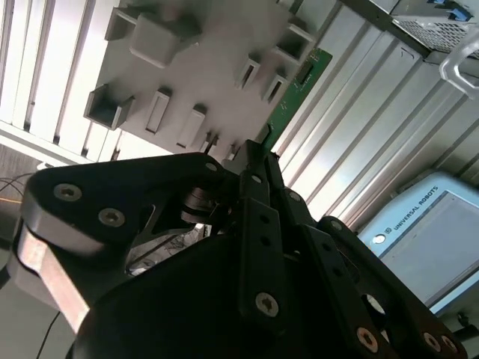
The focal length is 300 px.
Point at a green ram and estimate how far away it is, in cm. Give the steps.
Position in the image: (296, 90)
Edges: (262, 143), (324, 51)
Size in the image = √((324 − 262)² + (143 − 51)²) = 111 px
Actual size ≈ 5.7 cm
Distance from the camera = focal length × actual size ÷ size in the image = 300 × 5.7 ÷ 111 = 15.4 cm
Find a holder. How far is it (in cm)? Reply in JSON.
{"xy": [194, 67], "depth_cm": 34.6}
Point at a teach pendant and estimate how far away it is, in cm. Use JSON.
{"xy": [426, 232], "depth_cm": 43.0}
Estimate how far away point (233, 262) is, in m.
0.082
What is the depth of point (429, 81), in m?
0.352
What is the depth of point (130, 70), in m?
0.349
